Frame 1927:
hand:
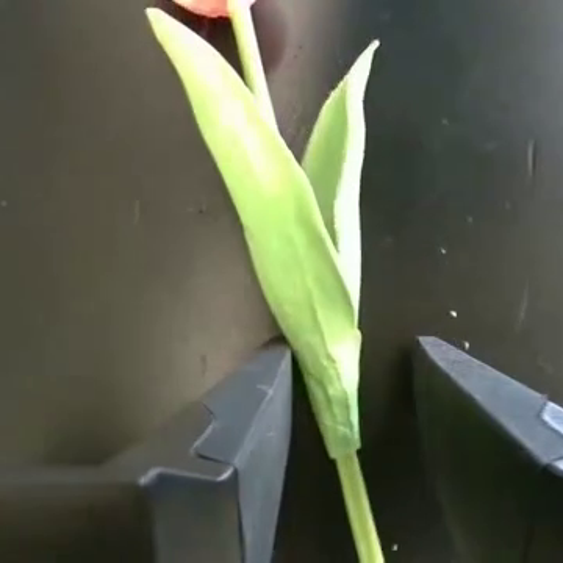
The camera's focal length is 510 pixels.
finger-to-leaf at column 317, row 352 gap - 1.3 cm
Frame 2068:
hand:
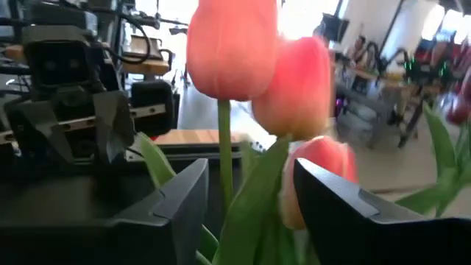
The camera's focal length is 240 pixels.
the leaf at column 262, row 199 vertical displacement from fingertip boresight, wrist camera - 2.7 cm down
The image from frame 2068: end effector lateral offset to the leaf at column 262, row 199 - 0.5 cm right
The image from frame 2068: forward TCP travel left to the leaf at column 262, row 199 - 1.5 cm
